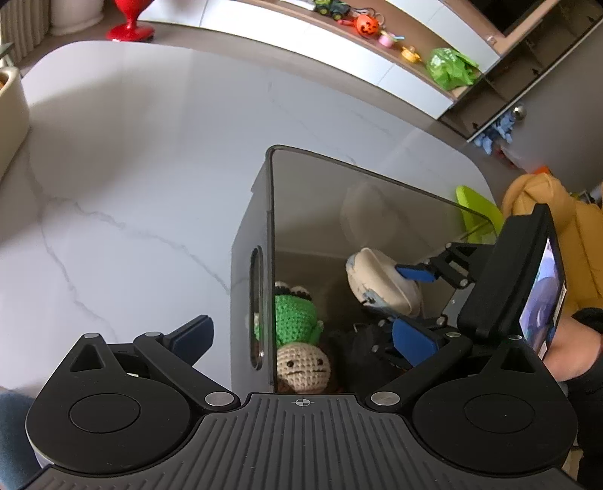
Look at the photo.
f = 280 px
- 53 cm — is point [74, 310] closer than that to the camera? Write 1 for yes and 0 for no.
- 1
